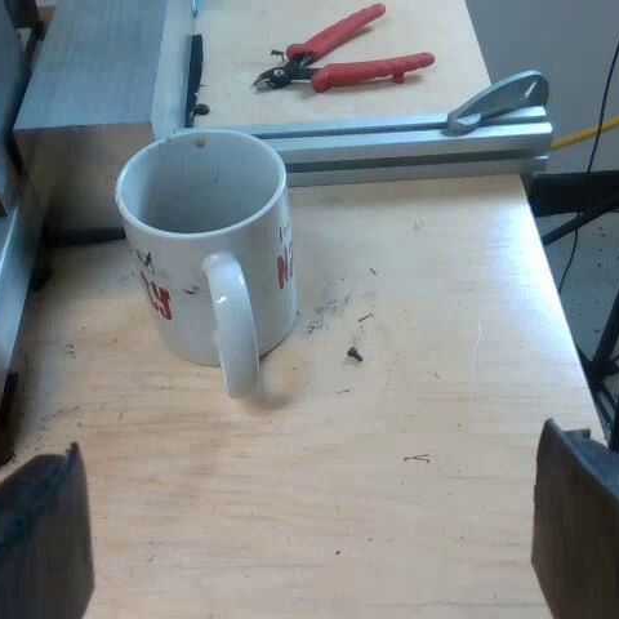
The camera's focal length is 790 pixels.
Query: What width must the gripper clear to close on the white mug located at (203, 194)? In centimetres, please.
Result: About 7.7 cm.
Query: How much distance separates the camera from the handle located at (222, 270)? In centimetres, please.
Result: About 35.8 cm.
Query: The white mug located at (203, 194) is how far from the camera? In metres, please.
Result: About 0.433 m.
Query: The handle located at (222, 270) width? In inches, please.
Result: About 0.6 in.
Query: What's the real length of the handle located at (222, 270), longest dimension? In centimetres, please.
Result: About 6.7 cm.
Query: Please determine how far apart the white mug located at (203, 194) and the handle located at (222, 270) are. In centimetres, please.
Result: About 9.0 cm.
